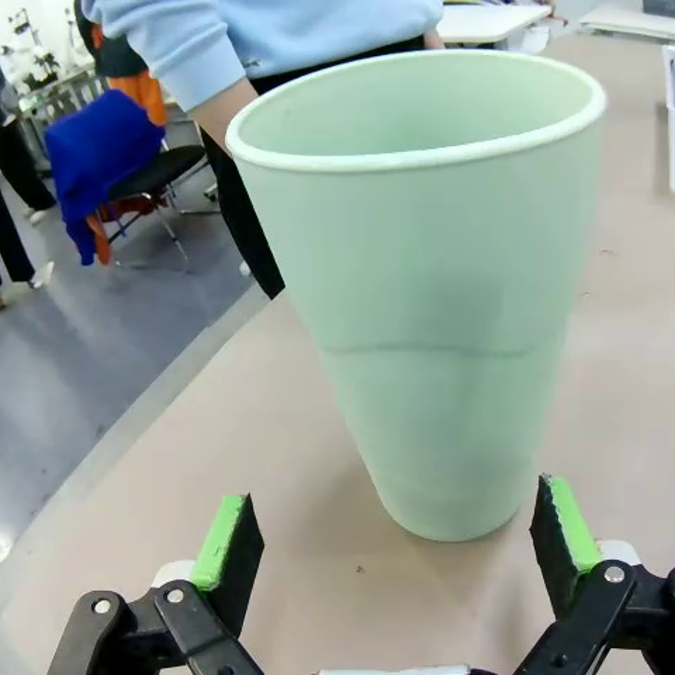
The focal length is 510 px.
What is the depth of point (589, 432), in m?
0.21
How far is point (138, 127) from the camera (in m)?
2.00
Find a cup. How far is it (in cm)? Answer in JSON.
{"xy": [421, 183], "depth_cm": 8.0}
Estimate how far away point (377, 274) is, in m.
0.10
